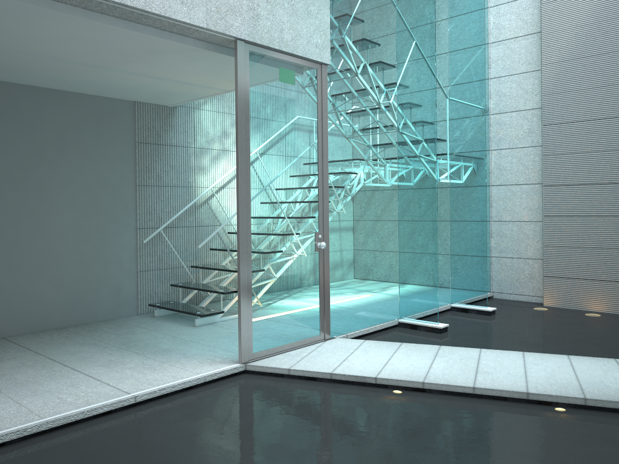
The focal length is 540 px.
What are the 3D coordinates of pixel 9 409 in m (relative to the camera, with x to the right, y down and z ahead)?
(-1.48, 0.97, 2.65)

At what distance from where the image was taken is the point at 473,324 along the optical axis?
473cm

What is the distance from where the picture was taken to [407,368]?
10.6 feet

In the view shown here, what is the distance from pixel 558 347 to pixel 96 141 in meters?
4.12

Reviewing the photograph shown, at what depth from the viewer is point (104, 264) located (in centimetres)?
479

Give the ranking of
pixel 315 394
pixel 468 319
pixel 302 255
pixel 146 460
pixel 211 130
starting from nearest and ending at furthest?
pixel 146 460 < pixel 315 394 < pixel 302 255 < pixel 468 319 < pixel 211 130

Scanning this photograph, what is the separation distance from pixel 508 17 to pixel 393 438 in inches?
200

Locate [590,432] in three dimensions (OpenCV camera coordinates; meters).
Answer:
(1.28, 1.00, 2.43)

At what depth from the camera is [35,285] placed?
4.36 metres

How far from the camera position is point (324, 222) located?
3.96 m

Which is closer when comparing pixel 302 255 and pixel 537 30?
pixel 302 255

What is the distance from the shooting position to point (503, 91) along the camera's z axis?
5.96 meters

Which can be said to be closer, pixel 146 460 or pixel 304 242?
pixel 146 460

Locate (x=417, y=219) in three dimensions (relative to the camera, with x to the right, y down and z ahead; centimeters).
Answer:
(92, 5, 456)

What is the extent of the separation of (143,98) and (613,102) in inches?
173

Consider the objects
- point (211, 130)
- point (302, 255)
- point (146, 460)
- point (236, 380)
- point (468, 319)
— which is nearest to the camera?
point (146, 460)

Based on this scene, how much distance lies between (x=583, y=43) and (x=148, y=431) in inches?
202

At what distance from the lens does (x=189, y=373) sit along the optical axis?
3208 millimetres

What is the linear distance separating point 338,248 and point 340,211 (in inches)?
11.3

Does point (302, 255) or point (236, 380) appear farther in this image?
point (302, 255)

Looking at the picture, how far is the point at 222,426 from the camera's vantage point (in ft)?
8.40

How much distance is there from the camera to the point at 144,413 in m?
2.73

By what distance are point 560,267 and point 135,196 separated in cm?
424
